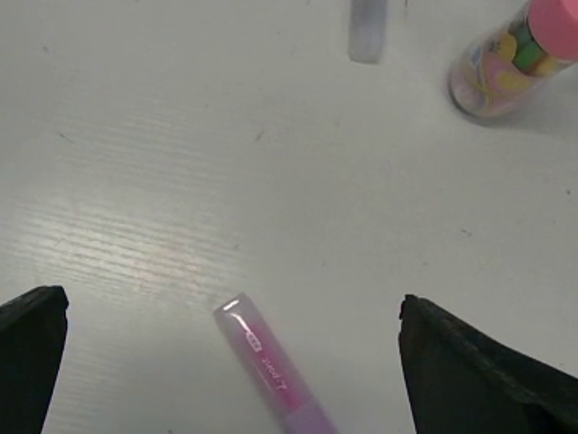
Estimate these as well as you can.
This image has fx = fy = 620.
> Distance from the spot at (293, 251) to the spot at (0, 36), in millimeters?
219 millimeters
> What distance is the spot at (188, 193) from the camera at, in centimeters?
36.7 centimeters
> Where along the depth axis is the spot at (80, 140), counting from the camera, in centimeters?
36.1 centimeters
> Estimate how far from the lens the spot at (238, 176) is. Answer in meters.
0.374 meters
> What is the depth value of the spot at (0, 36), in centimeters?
36.2 centimeters
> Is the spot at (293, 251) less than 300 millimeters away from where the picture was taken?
No
